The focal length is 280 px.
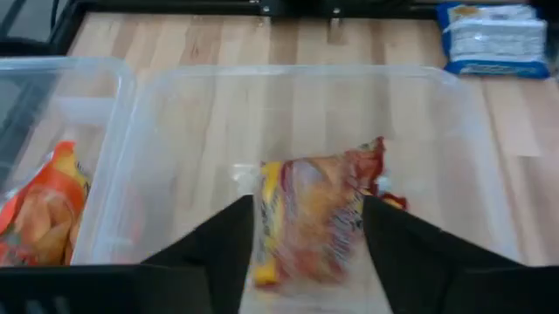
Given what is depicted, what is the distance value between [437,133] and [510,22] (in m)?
0.201

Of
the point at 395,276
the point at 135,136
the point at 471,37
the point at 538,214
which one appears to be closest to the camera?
the point at 395,276

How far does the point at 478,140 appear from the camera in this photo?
0.698ft

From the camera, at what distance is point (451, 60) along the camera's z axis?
398mm

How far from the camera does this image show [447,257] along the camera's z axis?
0.198 ft

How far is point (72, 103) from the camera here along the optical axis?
29.2 centimetres

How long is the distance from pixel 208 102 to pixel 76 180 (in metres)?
0.193

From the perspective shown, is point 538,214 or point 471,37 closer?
point 538,214

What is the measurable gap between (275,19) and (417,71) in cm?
30.7

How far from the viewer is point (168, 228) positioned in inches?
13.14

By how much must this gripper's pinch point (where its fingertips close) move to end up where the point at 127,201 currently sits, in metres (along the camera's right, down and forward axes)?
(-0.113, 0.008, 0.077)

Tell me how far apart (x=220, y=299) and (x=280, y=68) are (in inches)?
7.85

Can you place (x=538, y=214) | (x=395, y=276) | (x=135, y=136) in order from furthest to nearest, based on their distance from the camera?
(x=538, y=214) > (x=135, y=136) > (x=395, y=276)

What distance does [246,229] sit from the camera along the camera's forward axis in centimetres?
8.8

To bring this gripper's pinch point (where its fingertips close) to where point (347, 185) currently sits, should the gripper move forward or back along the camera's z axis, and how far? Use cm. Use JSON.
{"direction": "forward", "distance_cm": 16.3}

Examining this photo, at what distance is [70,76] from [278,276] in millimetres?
267

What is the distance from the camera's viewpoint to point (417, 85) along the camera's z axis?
0.794 ft

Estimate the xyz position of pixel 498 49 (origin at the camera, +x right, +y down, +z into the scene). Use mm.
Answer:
(300, -154, 388)

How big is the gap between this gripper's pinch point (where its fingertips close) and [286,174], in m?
0.170

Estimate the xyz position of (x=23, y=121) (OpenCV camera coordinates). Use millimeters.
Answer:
(-291, -43, 314)

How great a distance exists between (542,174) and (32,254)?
537 mm

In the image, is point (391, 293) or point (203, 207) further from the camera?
point (203, 207)

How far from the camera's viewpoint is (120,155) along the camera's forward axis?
19.8cm

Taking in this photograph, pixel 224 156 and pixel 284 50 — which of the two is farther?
pixel 284 50

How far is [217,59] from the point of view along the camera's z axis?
43.6cm

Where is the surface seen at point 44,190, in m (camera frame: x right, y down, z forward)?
(-0.209, 0.027, 0.245)

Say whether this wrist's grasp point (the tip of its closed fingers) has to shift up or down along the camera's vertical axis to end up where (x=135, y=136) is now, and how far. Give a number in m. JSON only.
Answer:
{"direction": "up", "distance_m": 0.036}
